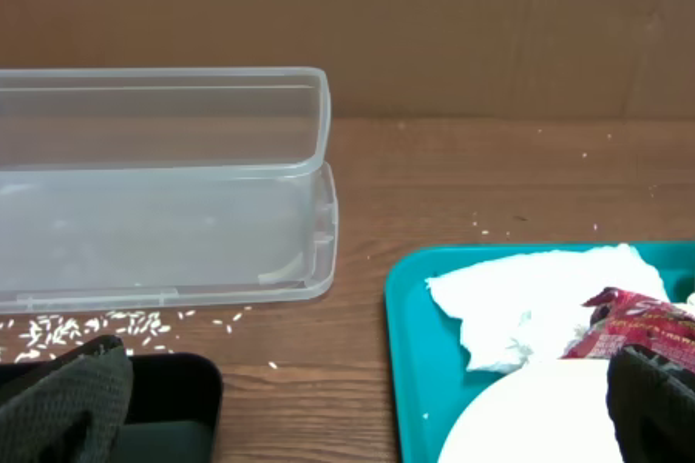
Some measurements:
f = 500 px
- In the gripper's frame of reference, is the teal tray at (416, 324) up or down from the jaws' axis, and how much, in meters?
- You'd move 0.148 m down.
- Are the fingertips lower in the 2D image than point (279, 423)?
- No.
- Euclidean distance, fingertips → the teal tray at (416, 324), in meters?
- The teal tray at (416, 324) is 0.234 m away.
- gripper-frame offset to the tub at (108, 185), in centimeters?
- Move 14.9 cm to the left, 5.1 cm down and 18.2 cm forward.
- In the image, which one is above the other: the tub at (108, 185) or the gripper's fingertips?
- The tub at (108, 185) appears above the gripper's fingertips in the image.
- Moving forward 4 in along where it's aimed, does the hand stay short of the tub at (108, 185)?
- yes
